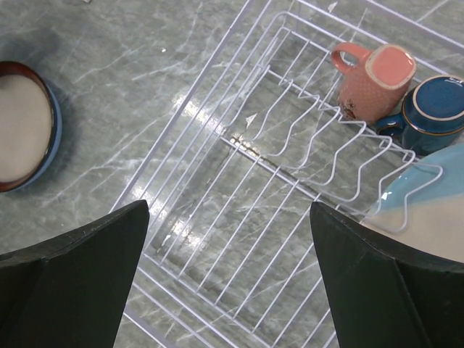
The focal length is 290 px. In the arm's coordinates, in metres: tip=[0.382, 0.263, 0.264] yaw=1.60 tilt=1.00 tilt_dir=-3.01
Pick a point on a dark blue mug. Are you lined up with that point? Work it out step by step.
Dark blue mug: at (428, 125)
Where the gripper would land if lowered vertically: (265, 207)
Error right in the picture ≈ 0.168 m
Error up in the picture ≈ 0.079 m
Picture right, in the arm's axes = (cos(yaw), sin(yaw)) = (cos(1.60), sin(1.60)) = (-0.029, 1.000)
Picture up, in the arm's axes = (-sin(yaw), cos(yaw)) = (-1.000, -0.029)
Move = error right × picture right + error up × picture up = 0.168 × (-0.029, 1.000) + 0.079 × (-1.000, -0.029) = (-0.084, 0.166) m
New position = tip + move = (0.382, 0.263) + (-0.084, 0.166) = (0.298, 0.429) m
Distance to move = √((-0.084)² + 0.166²) = 0.186 m
Lined up (within 0.02 m)? 0.186 ≥ 0.02, so no
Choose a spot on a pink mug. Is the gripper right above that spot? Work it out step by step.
Pink mug: at (375, 83)
Where the gripper would land if lowered vertically: (265, 207)
Error right in the picture ≈ 0.117 m
Error up in the picture ≈ 0.118 m
Picture right, in the arm's axes = (cos(yaw), sin(yaw)) = (cos(1.60), sin(1.60)) = (-0.029, 1.000)
Picture up, in the arm's axes = (-sin(yaw), cos(yaw)) = (-1.000, -0.029)
Move = error right × picture right + error up × picture up = 0.117 × (-0.029, 1.000) + 0.118 × (-1.000, -0.029) = (-0.121, 0.114) m
New position = tip + move = (0.382, 0.263) + (-0.121, 0.114) = (0.261, 0.377) m
Distance to move = √((-0.121)² + 0.114²) = 0.166 m
Lined up (within 0.02 m)? 0.166 ≥ 0.02, so no
